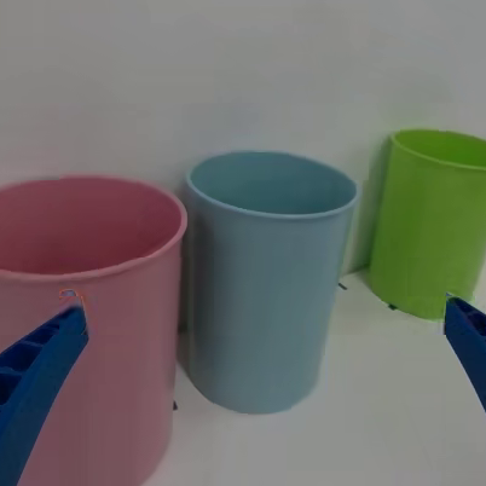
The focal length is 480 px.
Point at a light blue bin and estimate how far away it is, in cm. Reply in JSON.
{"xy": [265, 288], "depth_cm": 41.5}
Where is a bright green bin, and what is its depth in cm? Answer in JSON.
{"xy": [441, 215], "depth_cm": 58.9}
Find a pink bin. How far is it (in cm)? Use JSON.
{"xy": [117, 374], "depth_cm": 32.9}
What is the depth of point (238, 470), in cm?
41.1
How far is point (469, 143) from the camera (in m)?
0.686
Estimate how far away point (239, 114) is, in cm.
51.4
